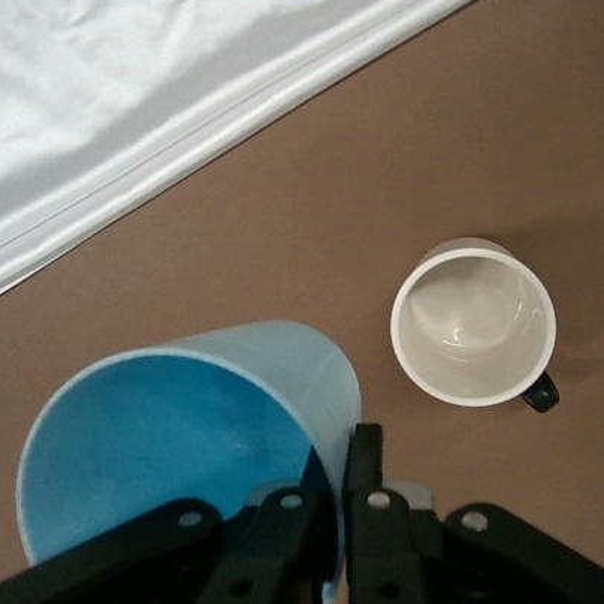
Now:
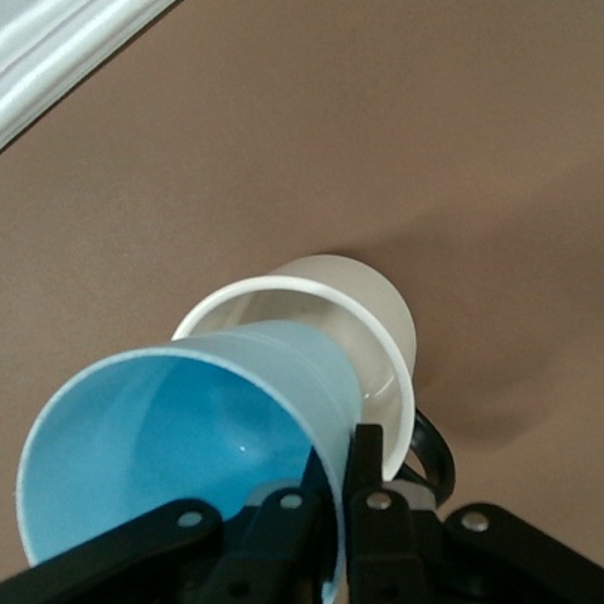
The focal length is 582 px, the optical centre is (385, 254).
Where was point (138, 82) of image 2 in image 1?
[357, 104]
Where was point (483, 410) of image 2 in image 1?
[571, 355]
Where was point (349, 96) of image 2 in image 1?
[506, 131]
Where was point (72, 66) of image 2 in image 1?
[313, 88]
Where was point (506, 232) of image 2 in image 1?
[602, 234]
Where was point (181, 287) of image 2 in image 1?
[367, 250]
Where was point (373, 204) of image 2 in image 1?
[513, 206]
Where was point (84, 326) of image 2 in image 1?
[291, 271]
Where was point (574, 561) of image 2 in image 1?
on the gripper
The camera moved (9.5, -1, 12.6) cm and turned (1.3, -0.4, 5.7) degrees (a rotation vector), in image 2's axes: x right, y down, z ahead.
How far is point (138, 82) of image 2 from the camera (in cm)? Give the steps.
Same point in image 1: (357, 104)
Lens distortion: small
With the camera's turn undone = (357, 104) rotated by (-1.3, 0.4, -5.7) degrees = (347, 121)
Disparity in x = 347 - 138 = 209 px
Pixels from centre = 347 - 385 = -38 px
Depth = (focal length · move right - pixels from centre · move ahead) / disparity = (582 · 9.5 - (-38) · 12.6) / 209 = (5529 - (-478.8)) / 209 = 6007.8 / 209 = 28.7 cm
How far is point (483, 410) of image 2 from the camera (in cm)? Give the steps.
Same point in image 1: (571, 355)
Lens distortion: small
With the camera's turn undone = (571, 355) rotated by (-1.3, 0.4, -5.7) degrees = (586, 350)
Disparity in x = 586 - 483 = 103 px
Pixels from centre = 586 - 385 = 201 px
Depth = (focal length · move right - pixels from centre · move ahead) / disparity = (582 · 9.5 - 201 · 12.6) / 103 = (5529 - 2532.6) / 103 = 2996.4 / 103 = 29.1 cm
